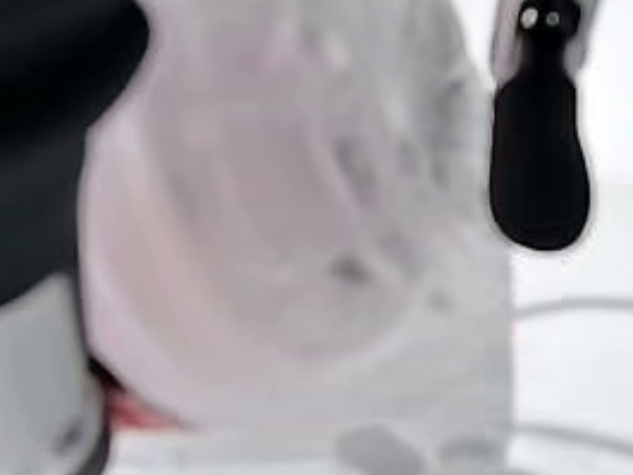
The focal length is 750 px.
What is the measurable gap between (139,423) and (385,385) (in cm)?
3.4

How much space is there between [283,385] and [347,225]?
0.023 m

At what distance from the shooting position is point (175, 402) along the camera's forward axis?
95 mm

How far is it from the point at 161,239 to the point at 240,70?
21mm

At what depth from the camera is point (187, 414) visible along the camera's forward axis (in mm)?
98

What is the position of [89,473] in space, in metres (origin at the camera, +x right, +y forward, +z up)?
(-0.029, 0.095, -0.030)

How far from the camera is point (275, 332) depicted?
0.092 m

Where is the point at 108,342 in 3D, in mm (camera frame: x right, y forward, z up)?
(-25, 89, -13)

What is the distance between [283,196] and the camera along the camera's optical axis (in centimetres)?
8.6

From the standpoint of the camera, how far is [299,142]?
86 mm

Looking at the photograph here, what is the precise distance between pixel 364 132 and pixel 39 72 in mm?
44

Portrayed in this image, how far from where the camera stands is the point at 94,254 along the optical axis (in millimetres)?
84

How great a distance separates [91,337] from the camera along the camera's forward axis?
0.088m

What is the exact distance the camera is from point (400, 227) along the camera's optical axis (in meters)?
0.094

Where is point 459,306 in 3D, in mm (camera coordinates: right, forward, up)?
(20, 104, -10)

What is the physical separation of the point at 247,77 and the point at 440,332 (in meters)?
0.044

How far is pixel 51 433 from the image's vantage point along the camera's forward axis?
0.085 m
